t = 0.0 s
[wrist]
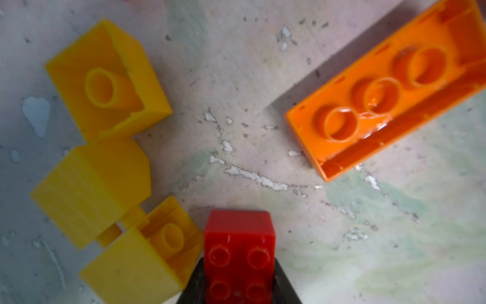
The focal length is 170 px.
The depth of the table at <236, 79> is 3 in.
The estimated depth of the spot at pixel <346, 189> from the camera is 3 in.
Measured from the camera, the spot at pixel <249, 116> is 3 in away.
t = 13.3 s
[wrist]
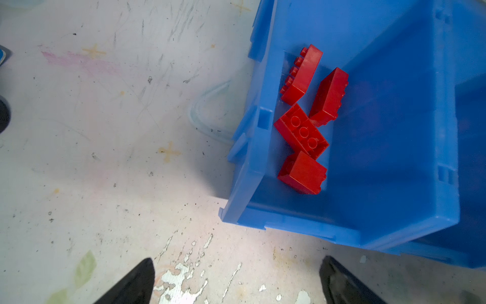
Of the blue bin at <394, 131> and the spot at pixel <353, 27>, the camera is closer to the blue bin at <394, 131>.
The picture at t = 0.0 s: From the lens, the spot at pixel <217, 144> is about 3 in away.
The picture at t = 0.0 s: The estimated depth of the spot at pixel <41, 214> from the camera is 4 in.
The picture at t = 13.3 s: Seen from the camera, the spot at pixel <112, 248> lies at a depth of 7 in.
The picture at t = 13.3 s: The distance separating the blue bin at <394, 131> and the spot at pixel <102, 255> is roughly 12 in.
